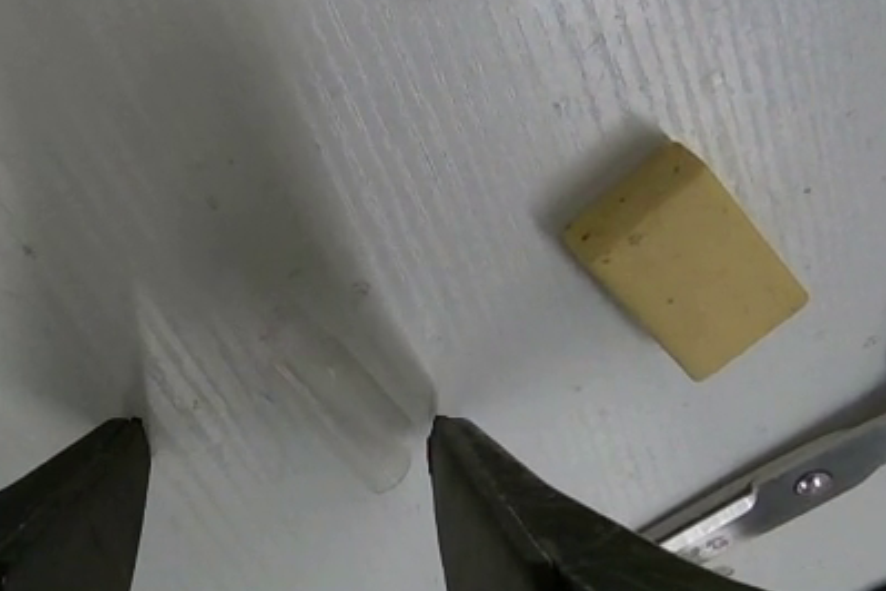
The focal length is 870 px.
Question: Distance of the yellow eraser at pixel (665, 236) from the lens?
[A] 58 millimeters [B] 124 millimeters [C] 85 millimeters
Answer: B

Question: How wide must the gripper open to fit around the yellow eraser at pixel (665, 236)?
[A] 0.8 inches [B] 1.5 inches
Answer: A

